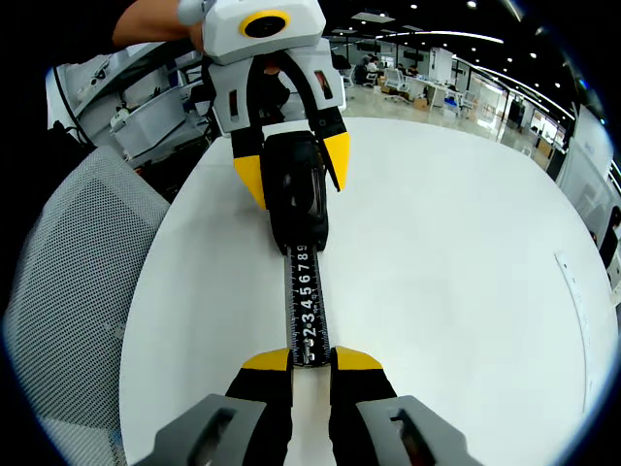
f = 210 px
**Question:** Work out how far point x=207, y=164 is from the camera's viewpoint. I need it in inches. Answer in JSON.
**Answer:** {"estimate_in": 12.5}

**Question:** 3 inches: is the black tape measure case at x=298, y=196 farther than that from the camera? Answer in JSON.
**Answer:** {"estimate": true}

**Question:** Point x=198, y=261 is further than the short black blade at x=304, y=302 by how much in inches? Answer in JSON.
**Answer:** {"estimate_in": 1.8}

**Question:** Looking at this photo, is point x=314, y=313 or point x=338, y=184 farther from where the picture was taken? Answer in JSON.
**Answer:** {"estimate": "point x=338, y=184"}

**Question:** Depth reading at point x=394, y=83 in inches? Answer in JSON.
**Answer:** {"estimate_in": 115.0}

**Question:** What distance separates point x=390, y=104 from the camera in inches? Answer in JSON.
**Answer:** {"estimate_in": 114.1}

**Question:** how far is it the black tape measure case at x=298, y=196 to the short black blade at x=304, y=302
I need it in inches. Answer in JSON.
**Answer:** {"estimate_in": 2.9}

